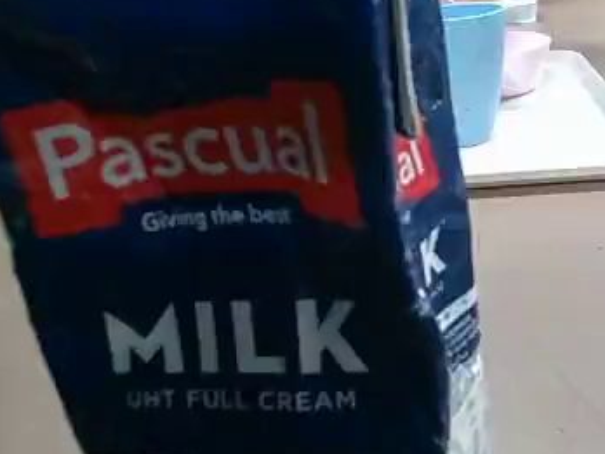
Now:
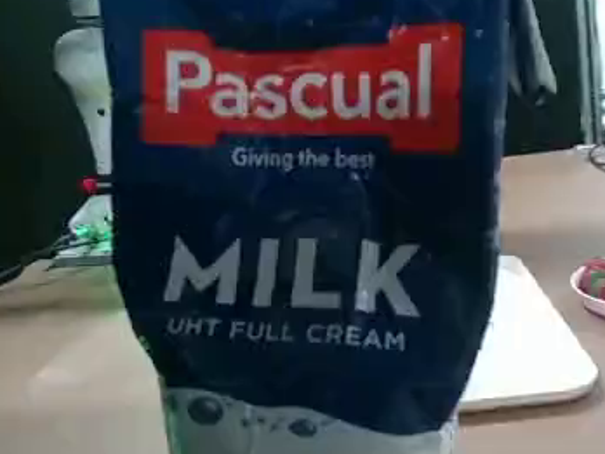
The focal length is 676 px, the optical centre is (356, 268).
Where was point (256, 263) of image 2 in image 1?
moved
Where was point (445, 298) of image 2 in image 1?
moved
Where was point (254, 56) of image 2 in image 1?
moved
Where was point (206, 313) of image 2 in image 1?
moved
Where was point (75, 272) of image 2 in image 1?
hidden
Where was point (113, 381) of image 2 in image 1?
hidden
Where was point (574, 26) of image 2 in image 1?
out of view
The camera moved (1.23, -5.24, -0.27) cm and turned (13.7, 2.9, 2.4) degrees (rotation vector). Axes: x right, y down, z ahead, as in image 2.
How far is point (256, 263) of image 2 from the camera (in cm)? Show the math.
In image 1: it moved, so can't triangulate
Estimated depth ≈ 9.2 cm
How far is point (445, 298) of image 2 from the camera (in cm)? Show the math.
In image 1: it moved, so can't triangulate
Estimated depth ≈ 9.0 cm
